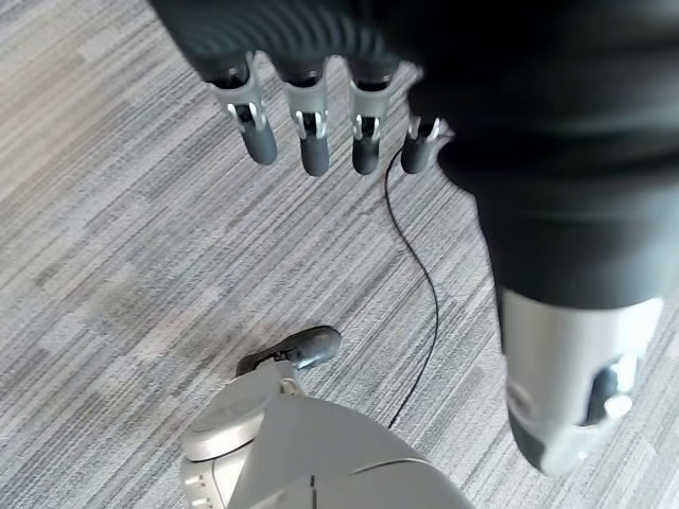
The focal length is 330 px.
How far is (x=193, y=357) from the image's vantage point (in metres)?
0.52

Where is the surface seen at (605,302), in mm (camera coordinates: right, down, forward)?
(67, 8, 87)

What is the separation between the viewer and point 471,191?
0.301ft

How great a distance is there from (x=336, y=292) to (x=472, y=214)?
11.69 inches

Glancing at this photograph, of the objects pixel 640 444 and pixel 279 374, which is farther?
pixel 640 444

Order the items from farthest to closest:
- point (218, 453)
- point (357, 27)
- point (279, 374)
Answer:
point (279, 374), point (218, 453), point (357, 27)

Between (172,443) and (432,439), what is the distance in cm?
42.5

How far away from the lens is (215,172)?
0.53 metres

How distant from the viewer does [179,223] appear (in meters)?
0.52

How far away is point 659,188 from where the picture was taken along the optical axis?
0.230 ft

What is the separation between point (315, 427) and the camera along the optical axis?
18.3 centimetres

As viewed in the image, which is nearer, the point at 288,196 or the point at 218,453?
the point at 218,453

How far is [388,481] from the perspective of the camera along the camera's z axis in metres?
0.13

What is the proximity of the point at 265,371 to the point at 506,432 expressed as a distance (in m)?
0.50

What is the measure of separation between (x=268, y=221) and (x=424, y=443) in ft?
1.54

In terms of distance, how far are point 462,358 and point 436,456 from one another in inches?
6.94

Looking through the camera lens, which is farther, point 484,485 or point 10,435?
point 484,485

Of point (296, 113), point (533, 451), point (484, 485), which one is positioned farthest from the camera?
point (484, 485)

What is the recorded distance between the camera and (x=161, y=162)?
0.52 metres

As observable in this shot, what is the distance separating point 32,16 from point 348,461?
77.9 centimetres

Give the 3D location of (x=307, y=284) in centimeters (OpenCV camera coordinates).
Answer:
(-6.6, 1.9, 55.3)

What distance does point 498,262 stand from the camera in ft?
0.33

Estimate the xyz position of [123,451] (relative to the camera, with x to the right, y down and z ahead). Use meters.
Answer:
(-0.334, 0.266, 0.497)
